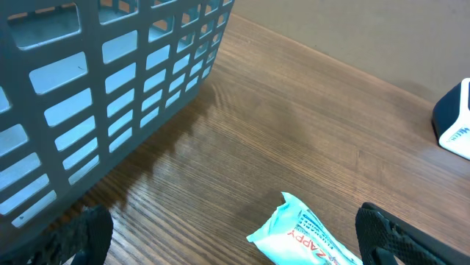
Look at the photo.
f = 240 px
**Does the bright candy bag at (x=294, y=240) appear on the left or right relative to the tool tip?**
right

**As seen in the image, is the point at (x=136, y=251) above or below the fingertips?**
below

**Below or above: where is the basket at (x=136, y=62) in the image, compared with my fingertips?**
above

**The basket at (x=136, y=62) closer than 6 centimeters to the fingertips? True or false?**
false

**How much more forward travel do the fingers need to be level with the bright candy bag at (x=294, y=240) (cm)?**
roughly 6 centimeters

